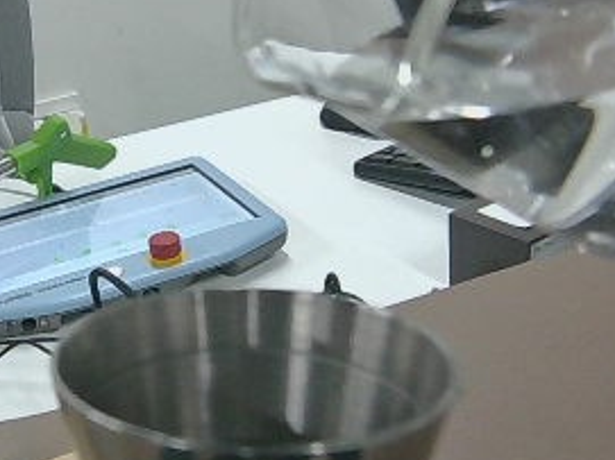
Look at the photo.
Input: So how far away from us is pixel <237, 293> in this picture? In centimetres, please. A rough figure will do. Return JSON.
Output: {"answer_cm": 23}
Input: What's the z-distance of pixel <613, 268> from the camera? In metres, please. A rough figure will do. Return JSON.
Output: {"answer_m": 0.72}
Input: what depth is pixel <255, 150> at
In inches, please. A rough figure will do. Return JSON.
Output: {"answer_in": 49}
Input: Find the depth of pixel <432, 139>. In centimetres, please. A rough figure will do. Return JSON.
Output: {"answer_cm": 18}
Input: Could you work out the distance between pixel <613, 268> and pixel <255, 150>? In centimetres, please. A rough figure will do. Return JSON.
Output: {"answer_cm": 58}
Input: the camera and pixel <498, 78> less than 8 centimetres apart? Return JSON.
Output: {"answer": false}
